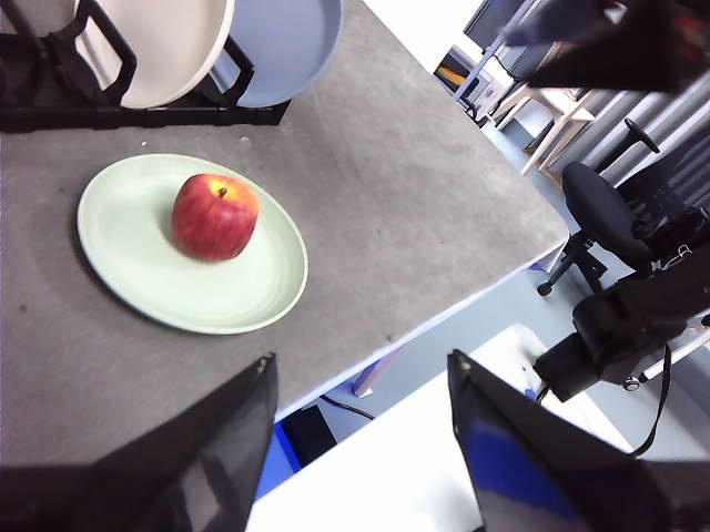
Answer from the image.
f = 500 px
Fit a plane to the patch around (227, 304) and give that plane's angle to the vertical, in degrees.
88

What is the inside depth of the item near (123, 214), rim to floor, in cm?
2.1

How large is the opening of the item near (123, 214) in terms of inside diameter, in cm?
18.9

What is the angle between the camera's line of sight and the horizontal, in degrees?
39

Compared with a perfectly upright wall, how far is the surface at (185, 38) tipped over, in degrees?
22

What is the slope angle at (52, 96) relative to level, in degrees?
6

